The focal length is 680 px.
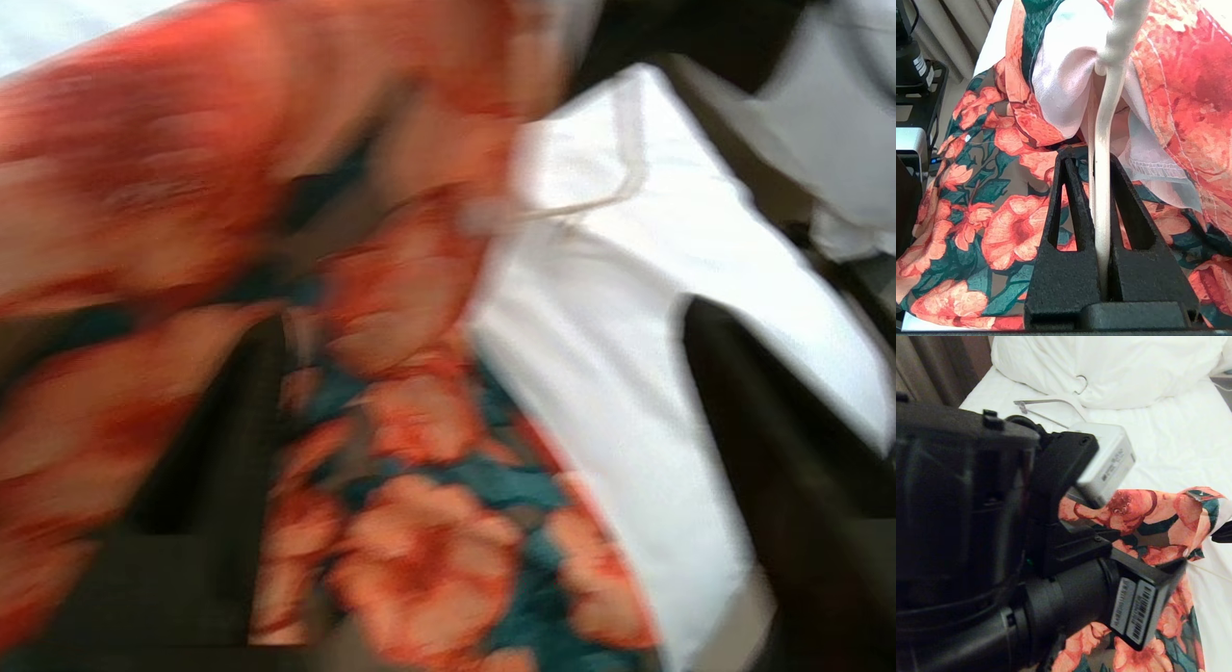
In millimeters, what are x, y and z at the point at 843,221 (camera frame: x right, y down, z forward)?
(586, -170, 1022)

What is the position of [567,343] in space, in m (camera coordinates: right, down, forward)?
(0.083, 0.006, 0.477)

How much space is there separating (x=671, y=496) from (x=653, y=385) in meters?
0.08

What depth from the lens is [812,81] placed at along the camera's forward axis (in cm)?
92.5

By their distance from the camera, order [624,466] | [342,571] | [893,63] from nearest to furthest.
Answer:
[342,571]
[624,466]
[893,63]

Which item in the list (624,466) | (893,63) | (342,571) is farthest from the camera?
(893,63)

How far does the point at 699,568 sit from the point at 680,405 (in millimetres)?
108

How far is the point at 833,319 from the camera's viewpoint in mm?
548

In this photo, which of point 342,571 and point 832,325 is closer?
point 342,571

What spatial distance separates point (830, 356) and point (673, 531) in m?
0.21

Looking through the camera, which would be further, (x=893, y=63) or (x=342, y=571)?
(x=893, y=63)

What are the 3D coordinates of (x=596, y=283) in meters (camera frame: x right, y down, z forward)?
(0.108, -0.039, 0.503)

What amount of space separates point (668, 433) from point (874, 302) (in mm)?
1106

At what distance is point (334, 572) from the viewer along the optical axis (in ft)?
1.03

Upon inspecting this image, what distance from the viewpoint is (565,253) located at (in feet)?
1.65

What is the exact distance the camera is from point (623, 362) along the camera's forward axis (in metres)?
0.48

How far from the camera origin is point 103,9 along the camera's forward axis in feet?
1.41

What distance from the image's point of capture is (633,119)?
22.19 inches

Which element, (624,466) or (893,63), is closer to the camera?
(624,466)

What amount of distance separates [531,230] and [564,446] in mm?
162

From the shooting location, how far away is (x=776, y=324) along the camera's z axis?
51.7 cm

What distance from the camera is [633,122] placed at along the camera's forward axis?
1.849ft

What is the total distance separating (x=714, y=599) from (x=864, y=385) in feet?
0.76
